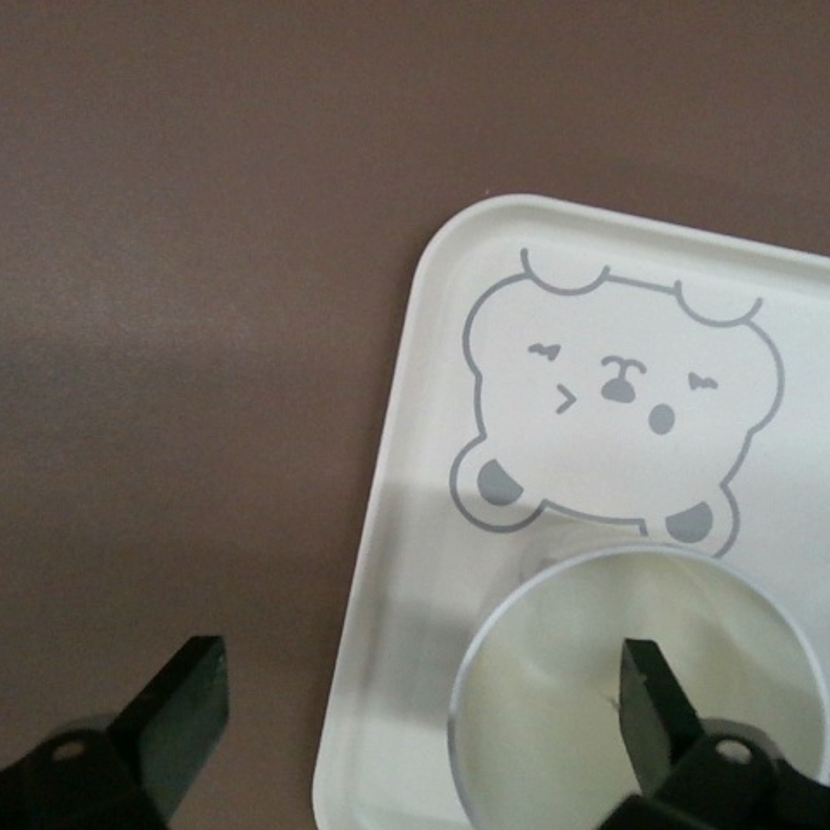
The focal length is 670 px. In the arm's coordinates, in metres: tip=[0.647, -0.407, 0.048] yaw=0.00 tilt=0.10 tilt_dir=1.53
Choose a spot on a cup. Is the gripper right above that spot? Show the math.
Cup: at (564, 694)
Where the gripper would land: (433, 617)
Gap right in the picture ≈ 0.041 m
Gap up in the picture ≈ -0.023 m
Picture right, in the arm's axes = (cos(yaw), sin(yaw)) = (cos(0.00), sin(0.00)) = (1.000, 0.000)
Picture up, in the arm's axes = (-sin(yaw), cos(yaw)) = (0.000, 1.000)
Move = gap right * picture right + gap up * picture up = 0.041 * (1.000, 0.000) + (-0.023) * (0.000, 1.000) = (0.041, -0.023) m
New position = tip + move = (0.647, -0.407) + (0.041, -0.023) = (0.688, -0.430) m
Distance to move = sqrt(0.041^2 + (-0.023)^2) = 0.047 m
Lined up (within 0.02 m)? 0.047 >= 0.02, so no
